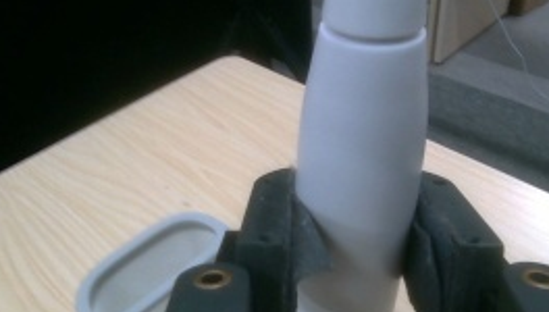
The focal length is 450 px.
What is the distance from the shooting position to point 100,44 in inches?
39.51

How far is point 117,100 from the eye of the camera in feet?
3.560

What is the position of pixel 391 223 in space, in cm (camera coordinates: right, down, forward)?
(2.3, 1.3, 8.7)

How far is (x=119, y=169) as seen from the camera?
17.87 inches

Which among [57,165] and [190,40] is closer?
[57,165]

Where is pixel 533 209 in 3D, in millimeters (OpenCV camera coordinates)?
(212, 43, 353)

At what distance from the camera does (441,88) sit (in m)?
1.709

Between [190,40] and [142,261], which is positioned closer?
[142,261]

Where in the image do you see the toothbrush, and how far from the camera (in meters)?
(360, 157), 0.081 meters

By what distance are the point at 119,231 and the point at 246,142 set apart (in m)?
0.148

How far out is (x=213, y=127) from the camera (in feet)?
1.602

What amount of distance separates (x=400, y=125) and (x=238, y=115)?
42.8 cm

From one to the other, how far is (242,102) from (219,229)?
30.4 cm

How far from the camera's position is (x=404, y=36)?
74mm

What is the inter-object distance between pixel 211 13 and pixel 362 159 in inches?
48.22

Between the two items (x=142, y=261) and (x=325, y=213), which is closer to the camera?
(x=325, y=213)

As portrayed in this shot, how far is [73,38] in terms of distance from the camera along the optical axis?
94.8cm

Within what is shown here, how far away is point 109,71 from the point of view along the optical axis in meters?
1.041
